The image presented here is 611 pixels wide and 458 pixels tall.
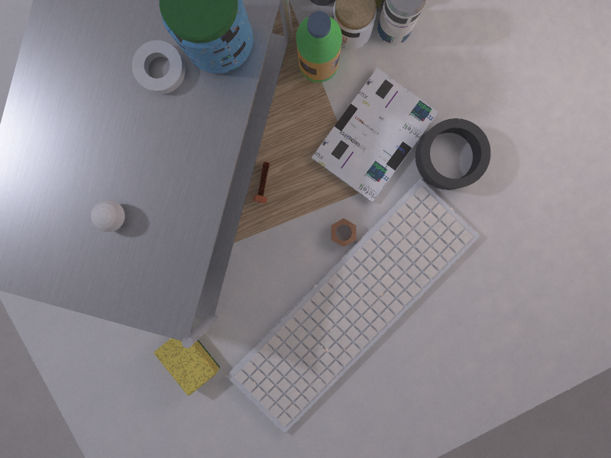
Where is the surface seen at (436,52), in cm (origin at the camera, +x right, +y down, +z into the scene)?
(20.5, -27.7, 90.6)

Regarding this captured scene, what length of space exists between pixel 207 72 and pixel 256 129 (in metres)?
0.187

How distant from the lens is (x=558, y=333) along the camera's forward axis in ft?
2.974

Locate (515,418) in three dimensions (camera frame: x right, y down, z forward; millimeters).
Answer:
(613, 553, 1687)

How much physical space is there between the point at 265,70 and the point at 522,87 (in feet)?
1.321

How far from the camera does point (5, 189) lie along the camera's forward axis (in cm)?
73.6

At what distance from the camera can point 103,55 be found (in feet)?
2.401

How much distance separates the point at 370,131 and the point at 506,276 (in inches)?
12.25

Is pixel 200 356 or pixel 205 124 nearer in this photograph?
pixel 205 124

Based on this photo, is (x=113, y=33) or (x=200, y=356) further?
(x=200, y=356)

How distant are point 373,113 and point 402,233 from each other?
0.625ft

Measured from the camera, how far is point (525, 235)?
2.973 ft

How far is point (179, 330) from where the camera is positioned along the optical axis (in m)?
0.733

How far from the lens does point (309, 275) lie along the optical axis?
91.4cm

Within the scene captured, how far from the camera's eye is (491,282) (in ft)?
2.979

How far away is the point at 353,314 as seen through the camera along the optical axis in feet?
2.940

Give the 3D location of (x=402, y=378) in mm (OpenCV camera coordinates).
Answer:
(153, 235, 912)

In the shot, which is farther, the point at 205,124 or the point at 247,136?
the point at 247,136

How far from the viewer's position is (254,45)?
72.8 cm

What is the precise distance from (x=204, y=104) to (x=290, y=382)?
44.5 centimetres

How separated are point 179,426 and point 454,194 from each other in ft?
1.871
